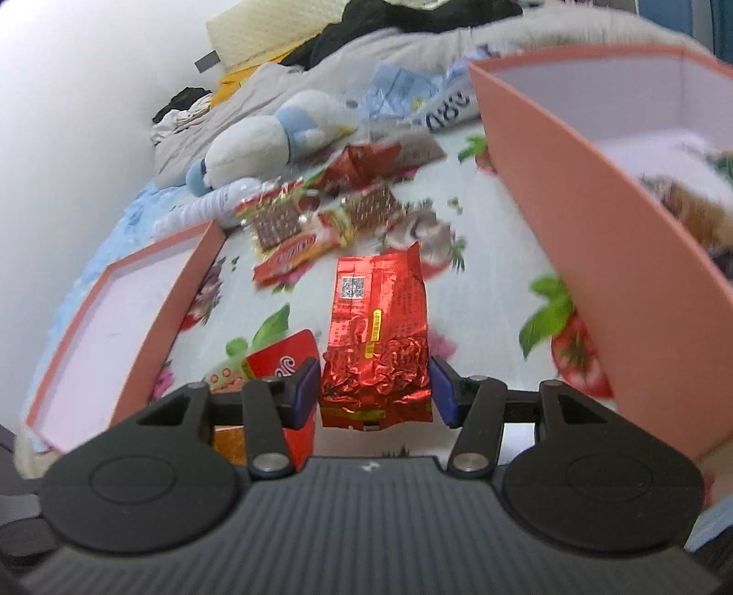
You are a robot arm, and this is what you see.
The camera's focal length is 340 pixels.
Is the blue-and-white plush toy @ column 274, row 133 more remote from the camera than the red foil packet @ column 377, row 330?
Yes
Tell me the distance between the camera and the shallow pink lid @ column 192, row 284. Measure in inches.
14.3 inches
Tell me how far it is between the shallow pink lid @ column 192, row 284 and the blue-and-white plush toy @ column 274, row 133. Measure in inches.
9.0 inches
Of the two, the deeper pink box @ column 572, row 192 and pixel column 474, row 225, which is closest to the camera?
The deeper pink box @ column 572, row 192
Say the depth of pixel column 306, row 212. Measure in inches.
14.9 inches
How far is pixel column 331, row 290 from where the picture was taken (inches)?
11.5 inches
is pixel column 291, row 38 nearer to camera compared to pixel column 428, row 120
No
